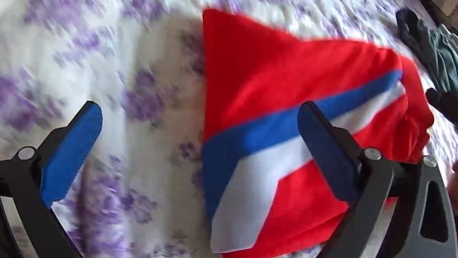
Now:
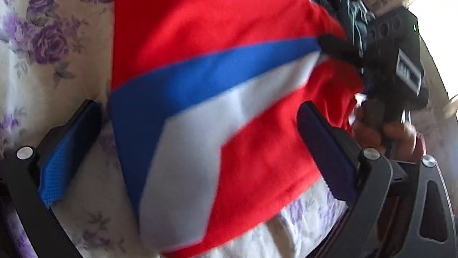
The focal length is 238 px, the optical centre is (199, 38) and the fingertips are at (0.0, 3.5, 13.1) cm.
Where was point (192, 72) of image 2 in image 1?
[263, 126]
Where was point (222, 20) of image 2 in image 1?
[288, 83]
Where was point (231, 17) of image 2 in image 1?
[295, 80]
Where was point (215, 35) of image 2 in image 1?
[282, 96]
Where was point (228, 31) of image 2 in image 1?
[293, 92]
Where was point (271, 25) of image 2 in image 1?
[333, 80]
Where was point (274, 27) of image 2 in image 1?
[337, 81]
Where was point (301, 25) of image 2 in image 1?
[365, 73]
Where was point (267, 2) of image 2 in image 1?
[329, 61]
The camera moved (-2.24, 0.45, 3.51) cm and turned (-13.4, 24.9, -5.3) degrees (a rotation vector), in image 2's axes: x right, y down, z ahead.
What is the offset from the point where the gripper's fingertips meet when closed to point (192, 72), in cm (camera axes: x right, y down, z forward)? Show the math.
In image 1: (263, 126)
Lens distortion: too large to triangulate
Depth ~ 9.7 cm
Right of the camera = (x - centre x) * depth / focal length = (192 - 199) * 9.7 / 238 = -0.3 cm
Down from the camera = (y - centre y) * depth / focal length = (72 - 38) * 9.7 / 238 = 1.4 cm
Offset = (right, down, depth) - fingertips = (-0.3, 1.4, 9.7) - (0.0, 3.5, 13.1) = (-0.3, -2.1, -3.4) cm
Between the fingers? no
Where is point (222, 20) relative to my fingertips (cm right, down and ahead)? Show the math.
In image 1: (288, 83)
Lens distortion: too large to triangulate
Depth ~ 11.9 cm
Right of the camera = (x - centre x) * depth / focal length = (222 - 199) * 11.9 / 238 = 1.1 cm
Down from the camera = (y - centre y) * depth / focal length = (20 - 38) * 11.9 / 238 = -0.9 cm
Offset = (right, down, depth) - fingertips = (1.1, -0.9, 11.9) - (0.0, 3.5, 13.1) = (1.1, -4.4, -1.2) cm
Between the fingers? no
